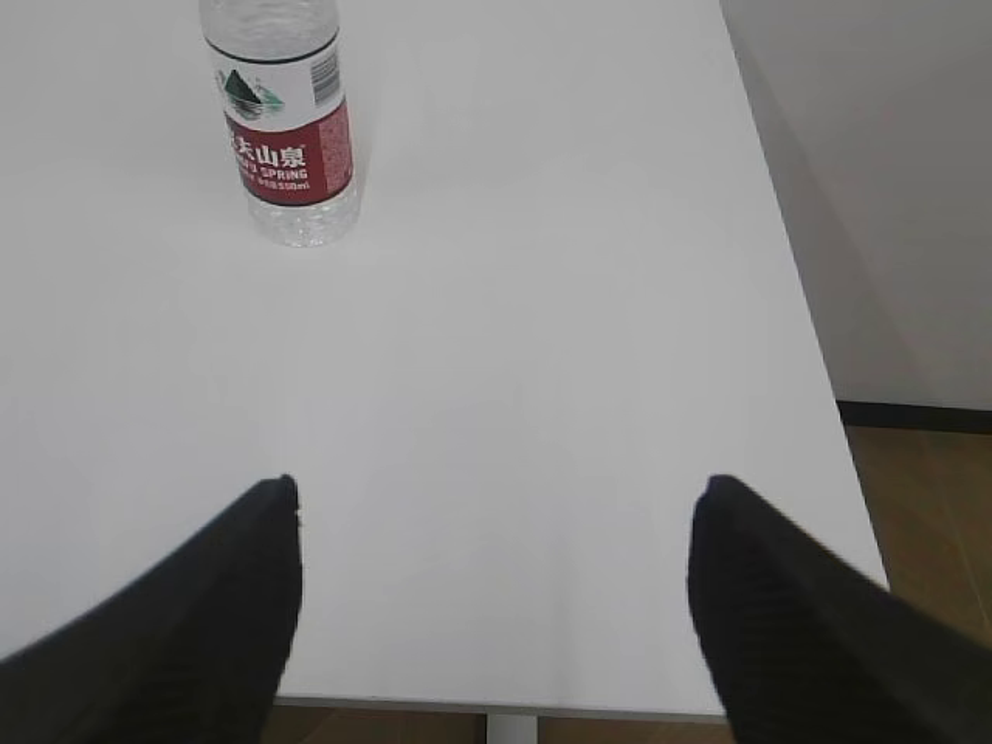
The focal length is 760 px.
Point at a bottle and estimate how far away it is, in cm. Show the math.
Location: (282, 132)
Edge pixels: (228, 126), (348, 112)
Size in the image = sqrt((348 - 228)**2 + (126 - 112)**2) = 121 px
Actual size ~ 6.1 cm
Depth = focal length * actual size / size in the image = 760 * 6.1 / 121 = 38.3 cm
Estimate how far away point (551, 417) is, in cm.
38.9
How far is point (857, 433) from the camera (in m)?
1.347
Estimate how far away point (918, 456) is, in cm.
132.9
